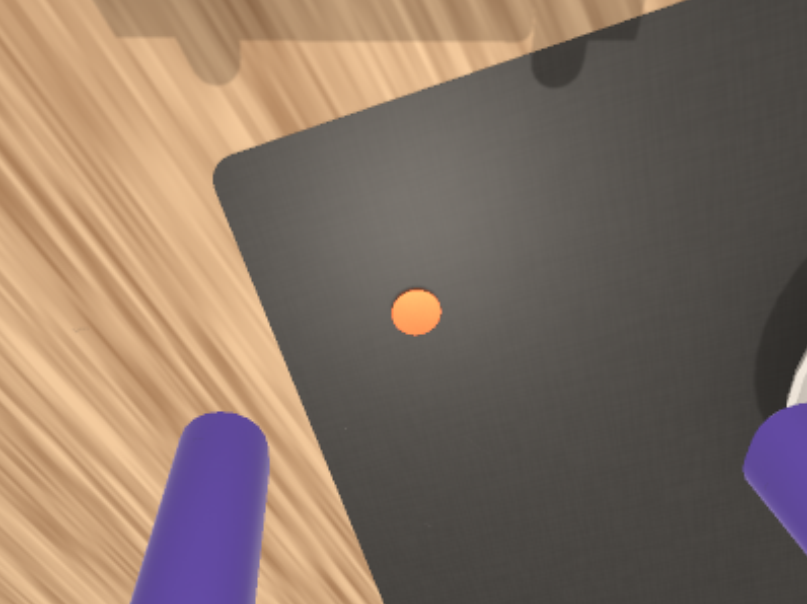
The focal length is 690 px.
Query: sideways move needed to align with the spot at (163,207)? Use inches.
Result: left by 3.3
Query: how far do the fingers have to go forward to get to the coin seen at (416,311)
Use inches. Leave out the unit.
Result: 5.5
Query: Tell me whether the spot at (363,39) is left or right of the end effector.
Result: left
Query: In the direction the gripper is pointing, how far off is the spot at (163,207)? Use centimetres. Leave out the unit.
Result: 14.7
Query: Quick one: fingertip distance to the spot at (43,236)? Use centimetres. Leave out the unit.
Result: 19.6
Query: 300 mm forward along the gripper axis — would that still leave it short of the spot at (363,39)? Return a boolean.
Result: false
